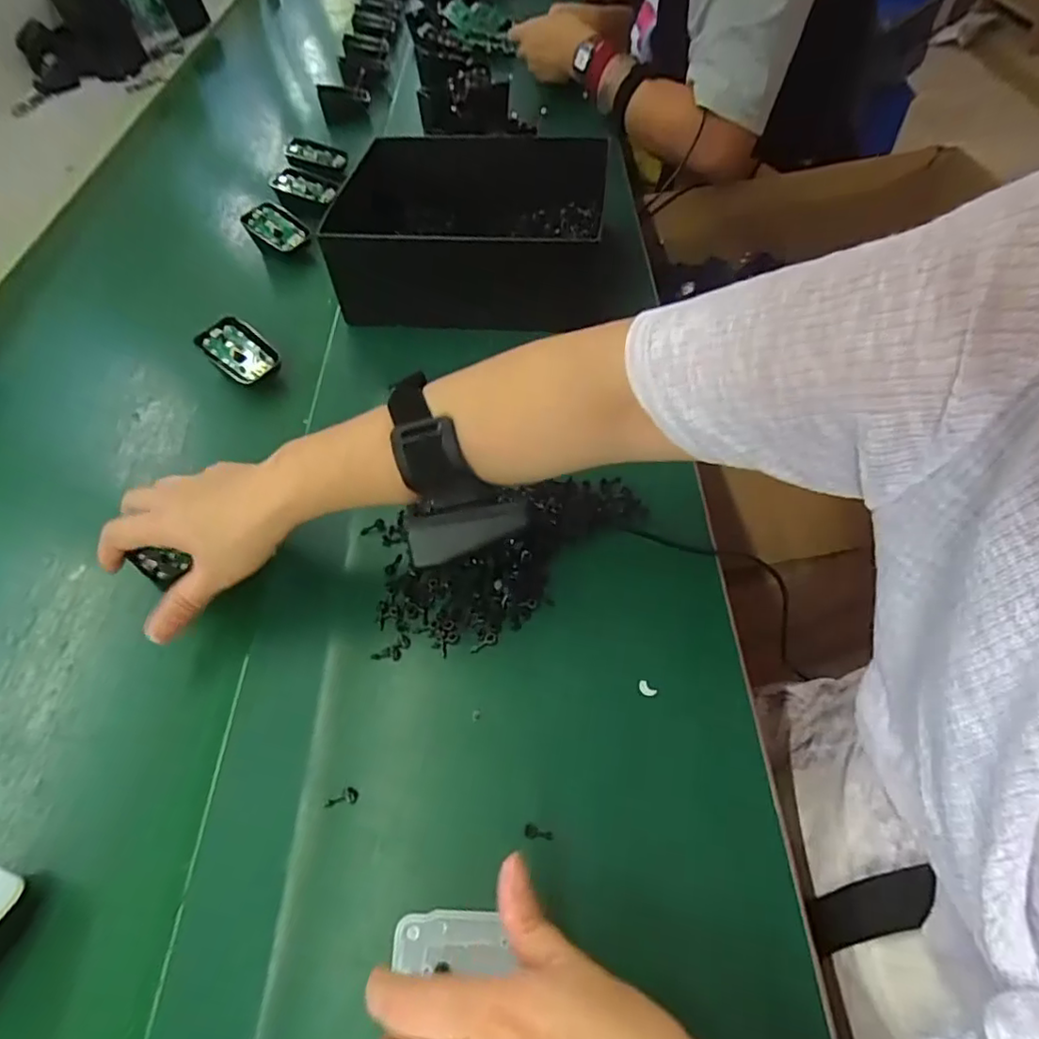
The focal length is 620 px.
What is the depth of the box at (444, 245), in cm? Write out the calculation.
Opposite edges: (318, 232), (601, 232)
Real size ~ 27.0 cm
Size in pixels = 601 - 318 = 283 px
Depth = focal length * real size / size in pixels = 620 * 27.0 / 283 = 59.2 cm
